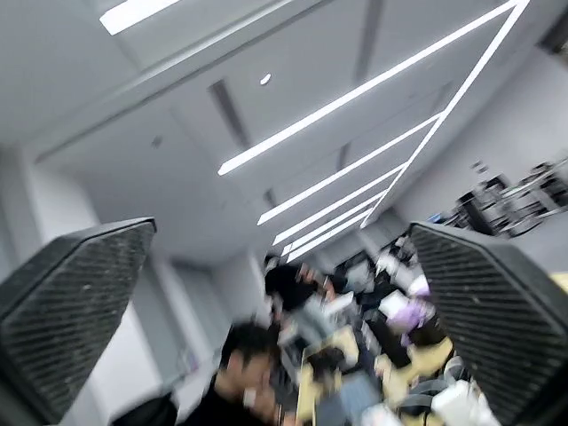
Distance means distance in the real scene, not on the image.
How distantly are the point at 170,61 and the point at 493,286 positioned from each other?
1.927 meters

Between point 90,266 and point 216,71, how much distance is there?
6.503ft

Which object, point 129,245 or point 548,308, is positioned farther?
point 129,245

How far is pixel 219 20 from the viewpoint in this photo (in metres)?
1.553

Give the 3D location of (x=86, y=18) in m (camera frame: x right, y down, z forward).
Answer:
(-0.902, -0.927, 1.217)

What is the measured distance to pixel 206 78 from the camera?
68.85 inches

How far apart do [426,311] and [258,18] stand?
71.42 inches

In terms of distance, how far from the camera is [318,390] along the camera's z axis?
1.183 metres

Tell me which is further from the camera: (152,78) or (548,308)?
(152,78)

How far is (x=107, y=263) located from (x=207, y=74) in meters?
1.963

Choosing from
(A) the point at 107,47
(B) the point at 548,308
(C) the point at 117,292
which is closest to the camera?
(B) the point at 548,308

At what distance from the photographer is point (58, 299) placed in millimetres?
53

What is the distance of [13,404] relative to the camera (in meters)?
0.045

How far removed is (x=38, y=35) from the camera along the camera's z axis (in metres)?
1.173

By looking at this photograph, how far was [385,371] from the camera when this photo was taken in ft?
3.363

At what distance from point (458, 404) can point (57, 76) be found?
2.013 metres

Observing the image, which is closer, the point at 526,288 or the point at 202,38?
the point at 526,288

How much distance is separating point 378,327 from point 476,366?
1.094 m

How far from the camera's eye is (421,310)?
1.090m

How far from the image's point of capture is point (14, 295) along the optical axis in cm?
4.7

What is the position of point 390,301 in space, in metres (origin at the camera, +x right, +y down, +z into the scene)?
(0.464, 0.352, 1.155)

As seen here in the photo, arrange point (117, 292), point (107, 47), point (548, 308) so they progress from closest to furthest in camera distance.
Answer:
1. point (548, 308)
2. point (117, 292)
3. point (107, 47)

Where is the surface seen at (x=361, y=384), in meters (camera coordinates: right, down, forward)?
(0.293, 0.610, 0.993)
